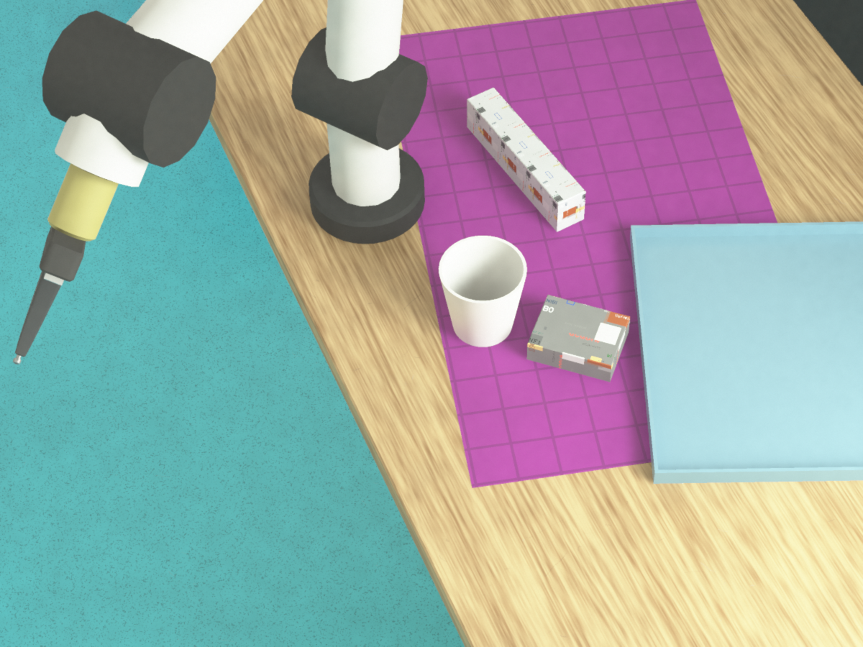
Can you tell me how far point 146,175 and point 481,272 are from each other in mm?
1417

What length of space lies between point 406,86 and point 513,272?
214 millimetres

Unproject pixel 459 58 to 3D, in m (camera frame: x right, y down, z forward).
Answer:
(0.032, -0.306, 2.122)

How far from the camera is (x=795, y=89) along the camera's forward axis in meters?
2.082

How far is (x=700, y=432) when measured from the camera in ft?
5.871

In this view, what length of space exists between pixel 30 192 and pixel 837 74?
5.106ft

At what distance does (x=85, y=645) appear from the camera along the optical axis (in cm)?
260.4

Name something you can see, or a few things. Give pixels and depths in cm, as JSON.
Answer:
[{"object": "box", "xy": [578, 338], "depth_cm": 183.3}]

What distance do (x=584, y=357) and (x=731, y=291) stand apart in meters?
0.190

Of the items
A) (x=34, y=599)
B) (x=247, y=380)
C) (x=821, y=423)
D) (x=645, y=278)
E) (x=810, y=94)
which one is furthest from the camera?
(x=247, y=380)

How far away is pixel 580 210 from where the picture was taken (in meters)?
1.950

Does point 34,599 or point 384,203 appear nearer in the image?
point 384,203

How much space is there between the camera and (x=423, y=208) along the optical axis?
1972 mm

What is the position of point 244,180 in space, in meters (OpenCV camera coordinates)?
(-0.205, -0.157, 2.014)

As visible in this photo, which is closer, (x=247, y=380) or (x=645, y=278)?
(x=645, y=278)

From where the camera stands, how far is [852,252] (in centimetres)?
192.7

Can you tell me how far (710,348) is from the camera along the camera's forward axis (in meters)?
1.853

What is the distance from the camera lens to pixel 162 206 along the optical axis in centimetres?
311.6
